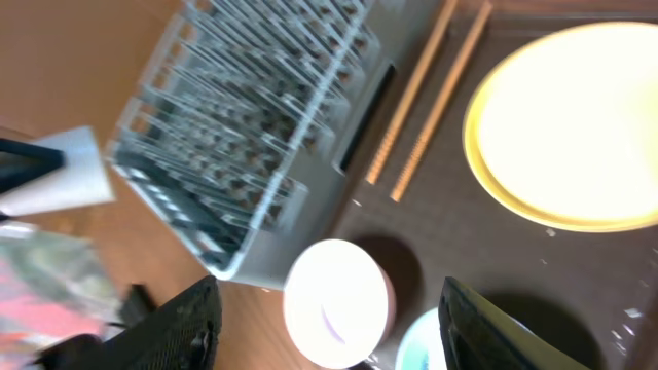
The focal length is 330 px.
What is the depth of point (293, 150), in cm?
35.3
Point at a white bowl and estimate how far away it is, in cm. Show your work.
Pixel: (339, 304)
Edges: (299, 349), (371, 258)
Span in pixels = √((371 − 299)² + (349 − 258)²) = 116 px
True span ≈ 11.9 cm
Depth = focal length × true span / span in pixels = 330 × 11.9 / 116 = 33.9 cm
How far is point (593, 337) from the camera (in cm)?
24.6
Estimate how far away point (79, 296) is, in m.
0.712
